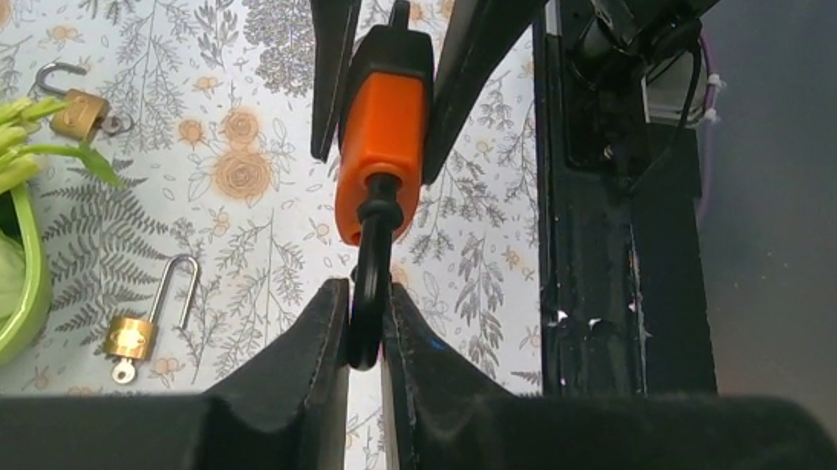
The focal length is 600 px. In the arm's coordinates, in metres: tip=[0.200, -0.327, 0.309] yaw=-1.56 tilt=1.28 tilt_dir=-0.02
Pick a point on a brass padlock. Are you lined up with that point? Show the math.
Brass padlock: pixel (84, 115)
Spot straight below the gripper: (364, 292)
Gap right in the image ≈ -0.198 m
Gap up in the image ≈ 0.211 m
Image right, in the arm's axes = (cos(yaw), sin(yaw)) = (cos(-1.56), sin(-1.56)) = (0.011, -1.000)
Image up, in the arm's axes = (-sin(yaw), cos(yaw)) = (1.000, 0.011)
Move = gap right * image right + gap up * image up = -0.198 * (0.011, -1.000) + 0.211 * (1.000, 0.011) = (0.209, 0.200) m
New position = tip + move = (0.200, -0.327) + (0.209, 0.200) = (0.409, -0.127) m
Length of the move = sqrt(0.209^2 + 0.200^2) = 0.289 m
Lined up (within 0.02 m)? 0.289 >= 0.02, so no
